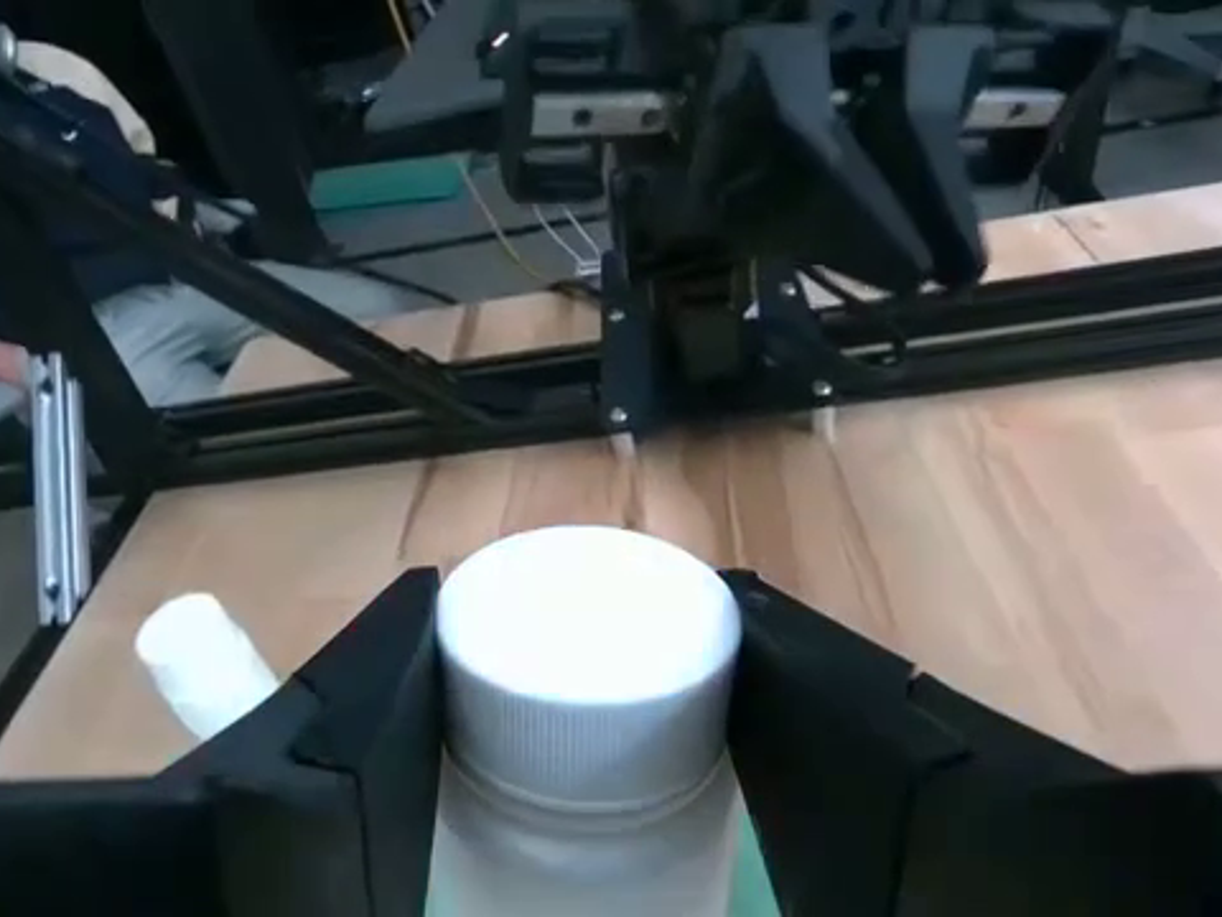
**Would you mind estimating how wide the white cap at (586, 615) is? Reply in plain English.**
My estimate is 3.0cm.

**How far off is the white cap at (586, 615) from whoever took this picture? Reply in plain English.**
Roughly 9.2cm.

